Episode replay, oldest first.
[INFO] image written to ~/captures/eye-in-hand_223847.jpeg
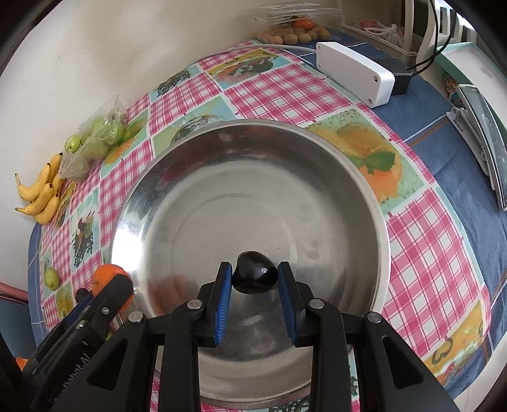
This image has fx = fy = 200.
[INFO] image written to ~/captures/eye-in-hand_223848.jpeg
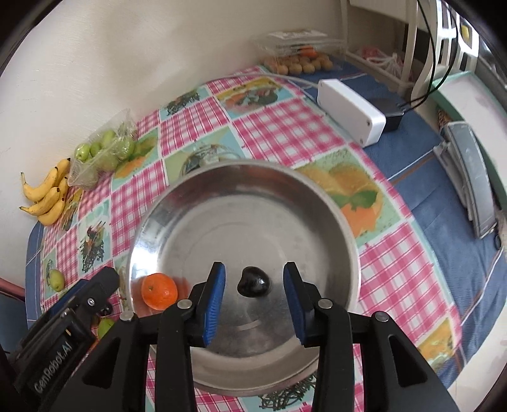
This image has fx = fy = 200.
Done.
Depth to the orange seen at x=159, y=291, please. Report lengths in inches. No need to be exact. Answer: 7
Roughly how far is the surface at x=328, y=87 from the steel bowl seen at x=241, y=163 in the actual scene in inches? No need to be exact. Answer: 7
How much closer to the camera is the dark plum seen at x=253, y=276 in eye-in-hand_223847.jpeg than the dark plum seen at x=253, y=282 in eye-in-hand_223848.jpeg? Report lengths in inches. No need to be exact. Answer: 2
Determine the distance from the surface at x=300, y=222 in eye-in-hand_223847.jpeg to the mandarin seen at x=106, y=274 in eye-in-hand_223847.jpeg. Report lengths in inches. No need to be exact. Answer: 6
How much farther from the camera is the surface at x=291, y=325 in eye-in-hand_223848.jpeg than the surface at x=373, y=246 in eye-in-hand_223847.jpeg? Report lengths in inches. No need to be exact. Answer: 2
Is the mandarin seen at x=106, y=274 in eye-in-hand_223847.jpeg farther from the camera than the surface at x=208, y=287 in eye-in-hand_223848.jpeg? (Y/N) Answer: Y
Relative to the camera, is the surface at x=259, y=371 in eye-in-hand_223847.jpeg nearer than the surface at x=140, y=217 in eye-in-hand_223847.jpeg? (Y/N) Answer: Y
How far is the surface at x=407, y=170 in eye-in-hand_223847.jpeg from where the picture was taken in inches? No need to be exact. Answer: 5
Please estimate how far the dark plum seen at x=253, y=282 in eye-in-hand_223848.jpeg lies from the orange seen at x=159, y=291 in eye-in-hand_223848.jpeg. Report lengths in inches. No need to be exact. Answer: 4
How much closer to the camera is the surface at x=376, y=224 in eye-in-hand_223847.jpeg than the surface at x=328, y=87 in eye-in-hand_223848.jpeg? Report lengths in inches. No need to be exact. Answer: 4
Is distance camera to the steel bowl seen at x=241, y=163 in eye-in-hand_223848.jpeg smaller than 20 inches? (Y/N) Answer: Y
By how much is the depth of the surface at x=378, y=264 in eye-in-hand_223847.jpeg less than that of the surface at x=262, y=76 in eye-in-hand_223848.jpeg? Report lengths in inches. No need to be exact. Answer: 9
